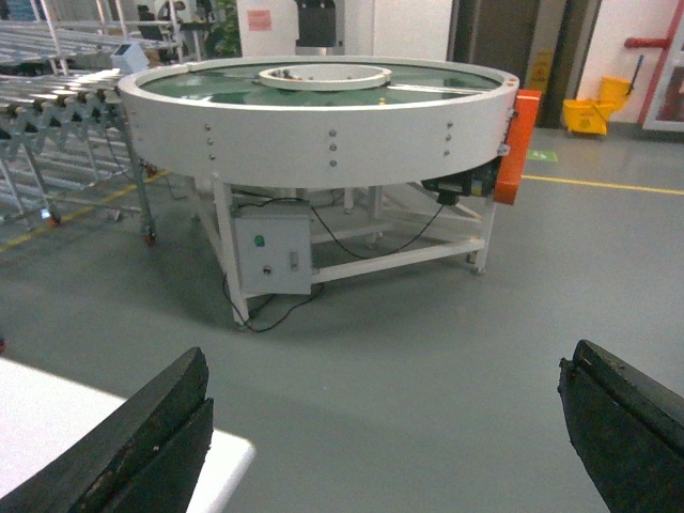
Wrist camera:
**Question:** I want to know how far the surface at column 83, row 103 is from the camera. A rough figure will do. Spell it out.
**Answer:** one hundred eighty-eight centimetres

**Question:** Estimate the distance between the camera and the surface at column 521, row 145. A rough figure will do. Spell it out.
**Answer:** one hundred sixty-seven centimetres

**Question:** I want to know how far the surface at column 611, row 419 is from the camera. A rough figure will do. Spell it out.
**Answer:** eight centimetres

**Question:** Identify the one closer to the camera: the surface at column 471, row 171 or the surface at column 111, row 438.
**Answer:** the surface at column 111, row 438

**Question:** How far from the surface at column 111, row 438 is the surface at column 248, row 208? A rough figure will do. Spell it out.
**Answer:** one hundred fifty centimetres

